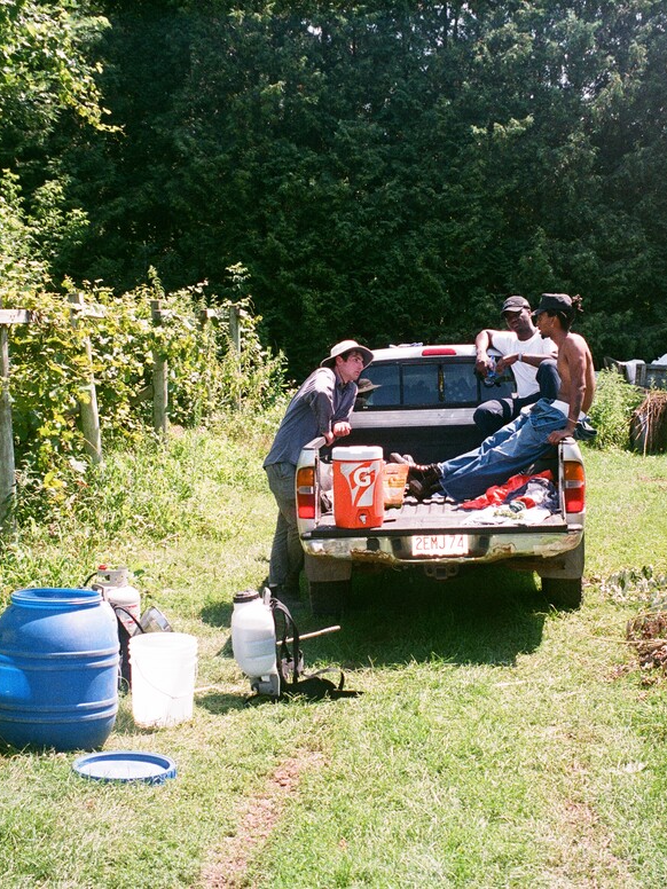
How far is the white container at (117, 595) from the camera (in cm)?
570.7
